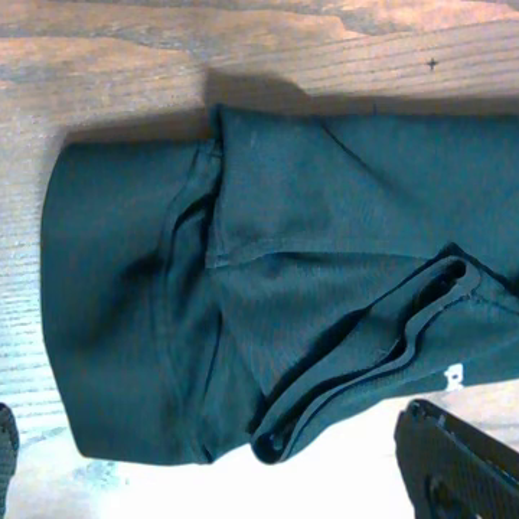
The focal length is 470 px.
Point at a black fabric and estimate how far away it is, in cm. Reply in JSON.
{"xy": [299, 260], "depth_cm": 24.9}
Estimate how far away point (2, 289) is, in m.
0.239
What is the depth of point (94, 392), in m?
0.253
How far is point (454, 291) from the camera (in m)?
0.258
